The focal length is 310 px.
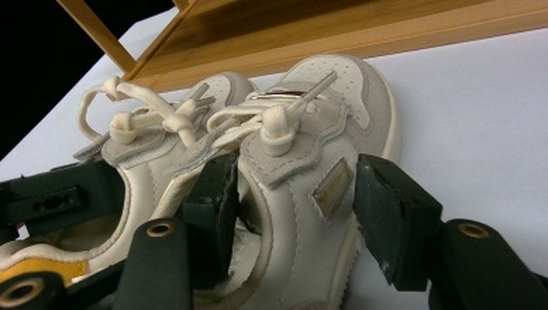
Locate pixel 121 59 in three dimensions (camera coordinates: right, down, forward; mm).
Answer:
(-174, -109, 348)

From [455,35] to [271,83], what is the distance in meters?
0.121

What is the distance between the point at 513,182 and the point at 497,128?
2.8 centimetres

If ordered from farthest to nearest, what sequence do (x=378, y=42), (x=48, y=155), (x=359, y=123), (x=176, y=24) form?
(x=176, y=24) > (x=48, y=155) > (x=378, y=42) > (x=359, y=123)

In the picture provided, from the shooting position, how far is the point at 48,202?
102mm

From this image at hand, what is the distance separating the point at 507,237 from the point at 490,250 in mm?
62

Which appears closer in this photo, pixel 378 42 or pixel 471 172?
pixel 471 172

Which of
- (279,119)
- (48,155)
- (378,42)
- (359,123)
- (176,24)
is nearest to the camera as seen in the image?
(279,119)

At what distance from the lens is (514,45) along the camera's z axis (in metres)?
0.157

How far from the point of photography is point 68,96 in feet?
1.456

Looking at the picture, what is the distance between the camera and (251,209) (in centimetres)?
8.9

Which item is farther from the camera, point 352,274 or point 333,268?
point 352,274

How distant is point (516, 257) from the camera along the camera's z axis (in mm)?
58

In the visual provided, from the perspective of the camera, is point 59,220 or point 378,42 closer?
point 59,220

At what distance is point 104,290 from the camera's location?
6.2 centimetres

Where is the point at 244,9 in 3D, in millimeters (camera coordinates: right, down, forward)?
(-33, -163, 343)

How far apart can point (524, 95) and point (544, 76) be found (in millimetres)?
13

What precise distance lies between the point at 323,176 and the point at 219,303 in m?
0.046

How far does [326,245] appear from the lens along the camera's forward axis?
3.55 inches

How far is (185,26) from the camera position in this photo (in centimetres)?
39.8

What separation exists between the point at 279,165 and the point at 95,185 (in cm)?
7.1

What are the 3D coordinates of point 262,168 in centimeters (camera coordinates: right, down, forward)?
(-0.3, 0.4, 8.7)

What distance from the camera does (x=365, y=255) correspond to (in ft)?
0.358
